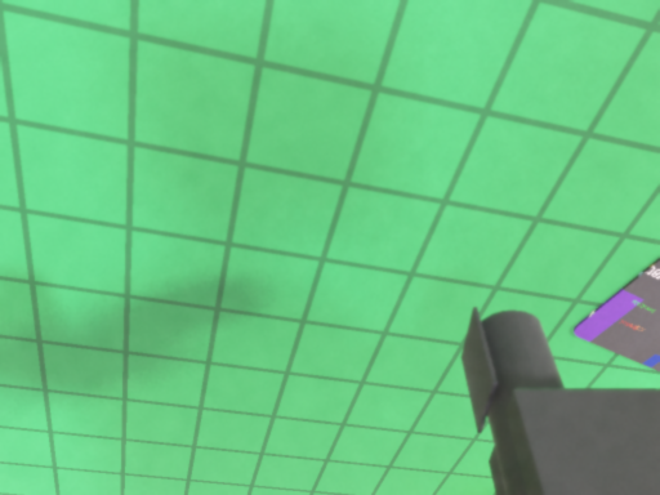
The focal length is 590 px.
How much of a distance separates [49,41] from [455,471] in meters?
0.18

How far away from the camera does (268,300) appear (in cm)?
15.0

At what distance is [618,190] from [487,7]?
0.176 ft

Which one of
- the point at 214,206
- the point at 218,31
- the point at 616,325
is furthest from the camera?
the point at 616,325

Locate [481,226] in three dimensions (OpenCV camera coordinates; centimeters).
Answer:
(3.5, -0.5, 13.5)

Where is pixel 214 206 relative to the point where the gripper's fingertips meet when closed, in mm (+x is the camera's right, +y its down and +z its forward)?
(-6, -25, 22)

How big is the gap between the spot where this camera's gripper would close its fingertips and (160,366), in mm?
67

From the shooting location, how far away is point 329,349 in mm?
163

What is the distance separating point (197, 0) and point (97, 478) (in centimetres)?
17.3

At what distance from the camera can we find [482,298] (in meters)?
0.15

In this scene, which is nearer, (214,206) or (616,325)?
(214,206)

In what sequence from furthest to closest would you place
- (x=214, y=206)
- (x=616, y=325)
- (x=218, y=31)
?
(x=616, y=325)
(x=214, y=206)
(x=218, y=31)

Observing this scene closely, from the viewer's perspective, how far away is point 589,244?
0.14 metres

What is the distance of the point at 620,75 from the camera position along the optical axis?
112 mm

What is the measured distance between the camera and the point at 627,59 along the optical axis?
110 mm

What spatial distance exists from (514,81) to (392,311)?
66 millimetres

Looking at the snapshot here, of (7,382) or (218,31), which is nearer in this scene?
(218,31)

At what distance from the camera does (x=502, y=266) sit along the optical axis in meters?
0.14

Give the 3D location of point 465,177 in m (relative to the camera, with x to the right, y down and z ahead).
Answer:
(0.029, -0.015, 0.126)

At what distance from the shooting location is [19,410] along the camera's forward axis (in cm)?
17.8

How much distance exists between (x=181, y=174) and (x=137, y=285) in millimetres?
36

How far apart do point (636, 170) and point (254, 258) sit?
0.09 m

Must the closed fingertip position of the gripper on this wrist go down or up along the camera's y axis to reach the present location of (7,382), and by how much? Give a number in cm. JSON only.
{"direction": "down", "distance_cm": 2.3}

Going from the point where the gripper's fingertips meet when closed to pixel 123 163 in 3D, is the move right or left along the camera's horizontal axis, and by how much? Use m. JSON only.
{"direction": "left", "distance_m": 0.024}

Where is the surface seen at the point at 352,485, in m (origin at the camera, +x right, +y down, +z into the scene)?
(0.008, 0.087, 0.214)

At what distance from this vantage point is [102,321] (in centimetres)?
15.3
